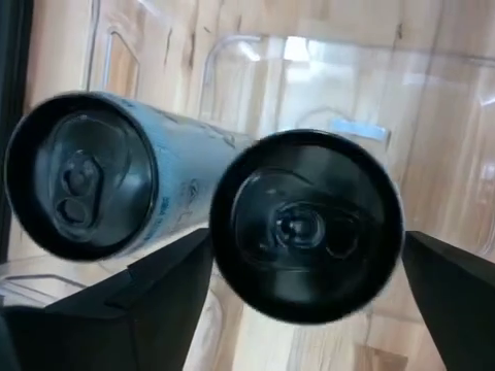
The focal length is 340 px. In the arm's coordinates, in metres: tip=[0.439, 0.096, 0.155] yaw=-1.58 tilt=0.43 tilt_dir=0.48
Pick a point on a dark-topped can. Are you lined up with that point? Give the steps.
Dark-topped can: pixel (306, 229)
Going straight down, the gripper lands at: (310, 246)
Offset right in the image ~ 0.000 m
Offset up in the image ~ 0.007 m
Image right, in the arm's axes = (cos(yaw), sin(yaw)) = (cos(-1.58), sin(-1.58)) = (-0.009, -1.000)
Image up, in the arm's axes = (-sin(yaw), cos(yaw)) = (1.000, -0.009)
Move = offset right * image right + offset up * image up = 0.000 * (-0.009, -1.000) + 0.007 * (1.000, -0.009) = (0.007, 0.000) m
Target = tip + move = (0.439, 0.096) + (0.007, 0.000) = (0.446, 0.096) m
Length of the move = sqrt(0.007**2 + 0.000**2) = 0.007 m
Lined up (within 0.02 m)? 0.007 < 0.02, so yes
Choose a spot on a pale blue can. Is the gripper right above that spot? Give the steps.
Pale blue can: pixel (101, 176)
Going straight down, the gripper lands at: (310, 246)
Offset right in the image ~ -0.062 m
Offset up in the image ~ 0.023 m
Image right, in the arm's axes = (cos(yaw), sin(yaw)) = (cos(-1.58), sin(-1.58)) = (-0.009, -1.000)
Image up, in the arm's axes = (-sin(yaw), cos(yaw)) = (1.000, -0.009)
Move = offset right * image right + offset up * image up = -0.062 * (-0.009, -1.000) + 0.023 * (1.000, -0.009) = (0.024, 0.062) m
Target = tip + move = (0.439, 0.096) + (0.024, 0.062) = (0.463, 0.158) m
Length of the move = sqrt(0.024**2 + 0.062**2) = 0.066 m
Lined up (within 0.02 m)? 0.066 >= 0.02, so no
